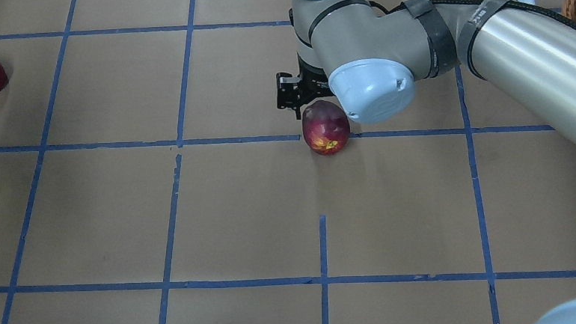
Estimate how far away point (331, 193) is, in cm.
83.9
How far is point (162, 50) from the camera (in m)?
0.981
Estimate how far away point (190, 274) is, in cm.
79.8
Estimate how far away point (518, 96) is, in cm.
44.5
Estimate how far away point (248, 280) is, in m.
0.794
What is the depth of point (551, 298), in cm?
75.7
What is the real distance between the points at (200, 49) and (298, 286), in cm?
47.1
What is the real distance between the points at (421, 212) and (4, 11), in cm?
89.3
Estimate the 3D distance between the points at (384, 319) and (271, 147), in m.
0.325
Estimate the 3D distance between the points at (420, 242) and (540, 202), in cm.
20.0
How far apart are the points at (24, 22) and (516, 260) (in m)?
0.998
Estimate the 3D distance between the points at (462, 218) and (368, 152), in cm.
18.2
